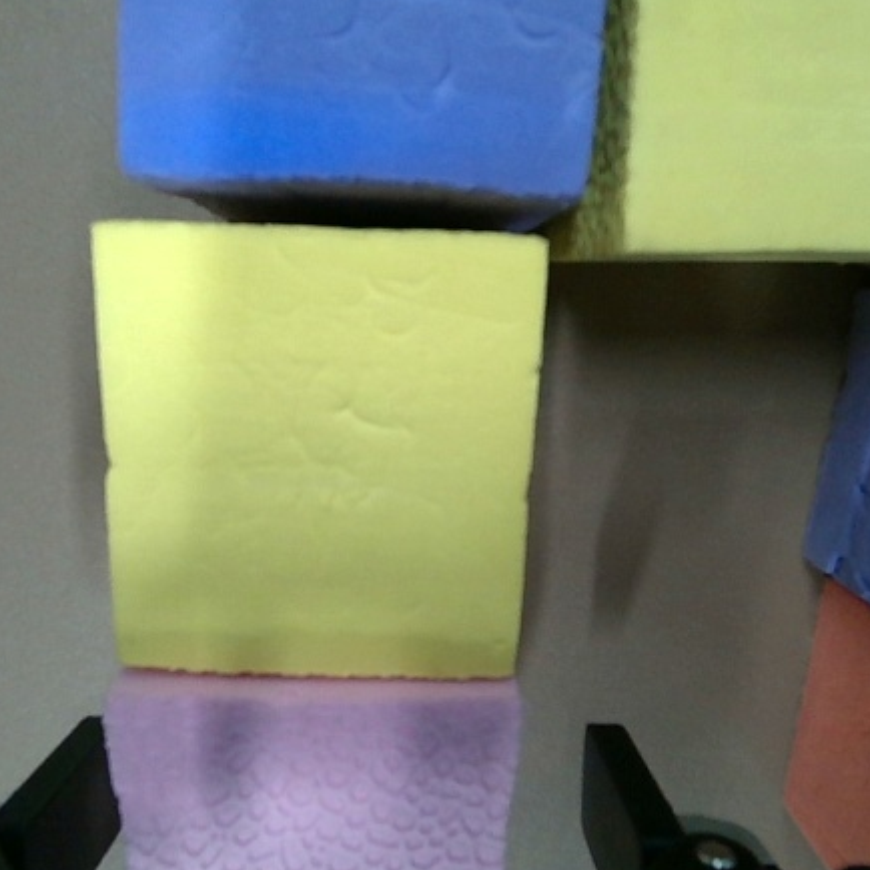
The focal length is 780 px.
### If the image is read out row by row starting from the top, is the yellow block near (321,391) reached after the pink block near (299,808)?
No

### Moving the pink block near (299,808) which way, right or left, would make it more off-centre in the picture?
Left

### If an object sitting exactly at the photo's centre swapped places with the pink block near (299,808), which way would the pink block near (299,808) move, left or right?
Right

